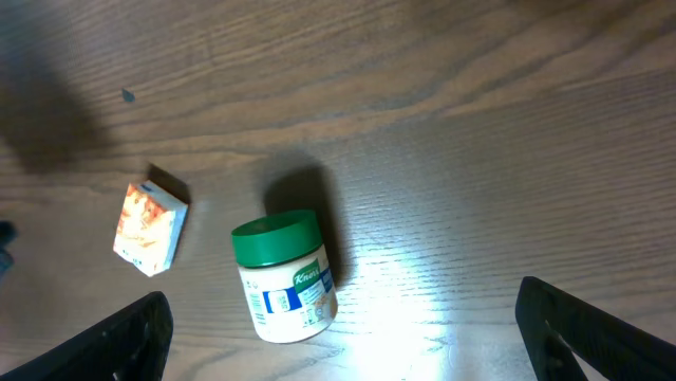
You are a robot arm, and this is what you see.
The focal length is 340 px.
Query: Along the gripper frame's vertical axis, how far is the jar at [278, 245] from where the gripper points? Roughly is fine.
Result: It's 6 centimeters down in the gripper's frame.
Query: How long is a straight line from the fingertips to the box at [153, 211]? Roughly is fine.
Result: I estimate 26 centimeters.
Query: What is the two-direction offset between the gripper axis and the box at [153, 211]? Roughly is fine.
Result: Go 16 centimeters left and 7 centimeters down.
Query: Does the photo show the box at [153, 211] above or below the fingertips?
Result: In the photo, the box at [153, 211] is above the fingertips.
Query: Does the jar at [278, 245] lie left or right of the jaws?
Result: From what I can see, left.
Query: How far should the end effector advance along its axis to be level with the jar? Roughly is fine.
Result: Roughly 12 centimeters ahead of the tips.
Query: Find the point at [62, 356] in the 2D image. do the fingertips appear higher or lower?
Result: In the 2D image, the fingertips appear higher than the point at [62, 356].
